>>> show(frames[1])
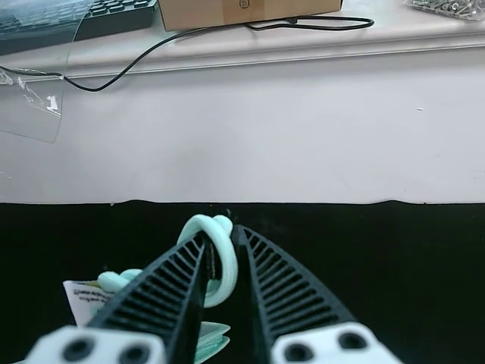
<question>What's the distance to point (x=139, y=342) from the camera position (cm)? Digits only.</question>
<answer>7.4</answer>
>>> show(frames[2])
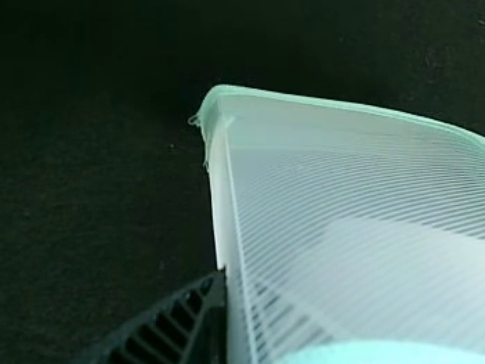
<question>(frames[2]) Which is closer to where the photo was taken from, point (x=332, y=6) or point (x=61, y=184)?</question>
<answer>point (x=61, y=184)</answer>
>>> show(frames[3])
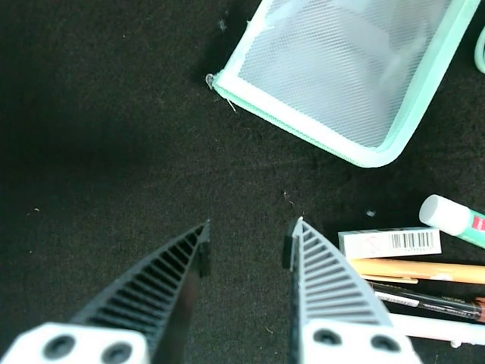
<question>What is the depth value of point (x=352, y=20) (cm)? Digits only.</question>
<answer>21.7</answer>
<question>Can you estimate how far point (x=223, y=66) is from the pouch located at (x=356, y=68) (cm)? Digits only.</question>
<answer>8.4</answer>
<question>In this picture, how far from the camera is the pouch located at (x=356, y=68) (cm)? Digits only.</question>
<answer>21.7</answer>
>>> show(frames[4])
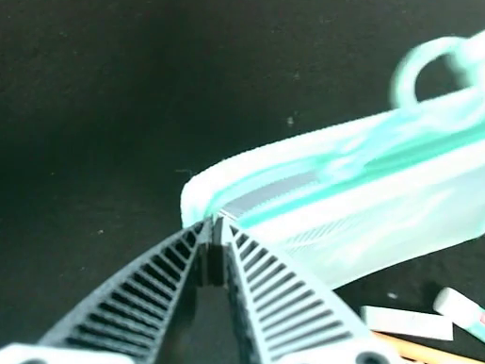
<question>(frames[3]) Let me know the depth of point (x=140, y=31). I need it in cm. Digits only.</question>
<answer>21.8</answer>
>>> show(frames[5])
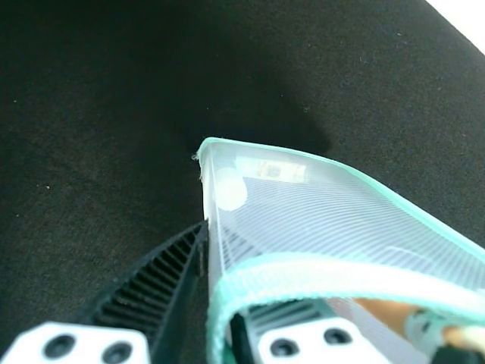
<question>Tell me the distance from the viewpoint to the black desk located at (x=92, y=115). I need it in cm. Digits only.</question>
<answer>21.5</answer>
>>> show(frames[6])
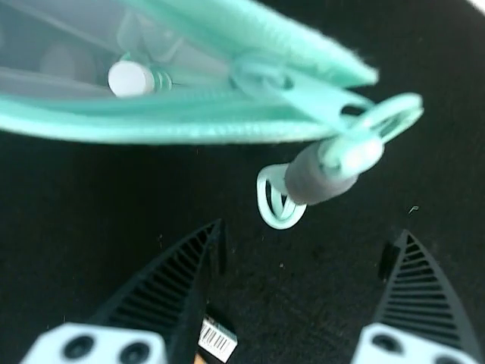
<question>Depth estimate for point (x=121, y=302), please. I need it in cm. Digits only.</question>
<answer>9.0</answer>
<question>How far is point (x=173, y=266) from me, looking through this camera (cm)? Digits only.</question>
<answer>10.7</answer>
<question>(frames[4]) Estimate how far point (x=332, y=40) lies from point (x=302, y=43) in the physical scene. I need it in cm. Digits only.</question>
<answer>2.0</answer>
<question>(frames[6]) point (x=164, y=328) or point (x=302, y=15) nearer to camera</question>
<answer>point (x=164, y=328)</answer>
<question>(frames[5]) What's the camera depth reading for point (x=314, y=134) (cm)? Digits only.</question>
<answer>23.8</answer>
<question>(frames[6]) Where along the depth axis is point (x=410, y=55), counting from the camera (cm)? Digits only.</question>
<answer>31.9</answer>
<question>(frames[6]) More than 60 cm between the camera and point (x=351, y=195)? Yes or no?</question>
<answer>No</answer>
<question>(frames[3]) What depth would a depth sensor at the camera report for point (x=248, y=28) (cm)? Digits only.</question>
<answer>21.6</answer>
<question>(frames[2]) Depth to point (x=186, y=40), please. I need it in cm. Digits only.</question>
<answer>27.0</answer>
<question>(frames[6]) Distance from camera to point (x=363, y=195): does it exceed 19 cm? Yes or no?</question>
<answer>Yes</answer>
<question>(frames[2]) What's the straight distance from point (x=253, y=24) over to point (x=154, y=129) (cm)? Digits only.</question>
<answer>6.6</answer>
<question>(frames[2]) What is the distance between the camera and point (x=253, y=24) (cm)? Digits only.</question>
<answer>28.0</answer>
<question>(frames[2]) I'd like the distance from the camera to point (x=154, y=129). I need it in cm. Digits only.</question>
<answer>26.0</answer>
